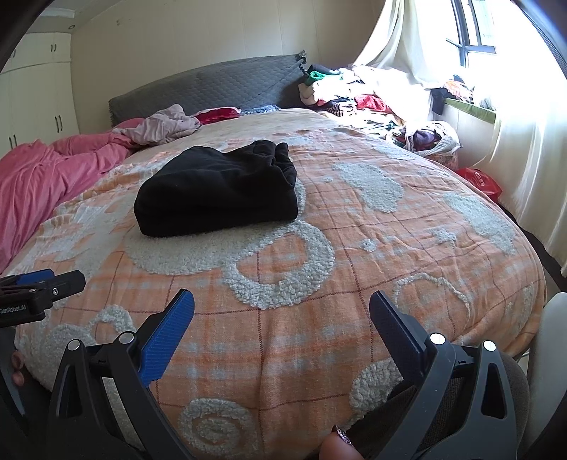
What's the depth of the folded black garment at (219, 188) in this frame?
Approximately 21.3 centimetres.
Is the point at (396, 249) less than 24 centimetres away from where the picture was taken?
Yes.
From the camera's point of view, is the point at (204, 336) or the point at (304, 57) farther away?
The point at (304, 57).
How much distance separates the camera from the point at (350, 84)?
Approximately 142.8 centimetres.
What distance is the point at (252, 327) from the camera at?
Approximately 14.3 centimetres.
Tell me which of the point at (165, 69) and the point at (385, 200) is more distant from the lens.
The point at (165, 69).
